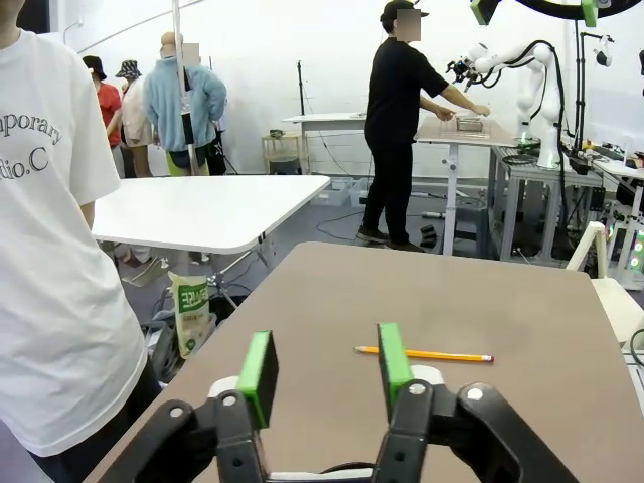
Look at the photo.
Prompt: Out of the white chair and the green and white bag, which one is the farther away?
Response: green and white bag

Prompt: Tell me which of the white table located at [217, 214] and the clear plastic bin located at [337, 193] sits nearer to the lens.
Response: white table

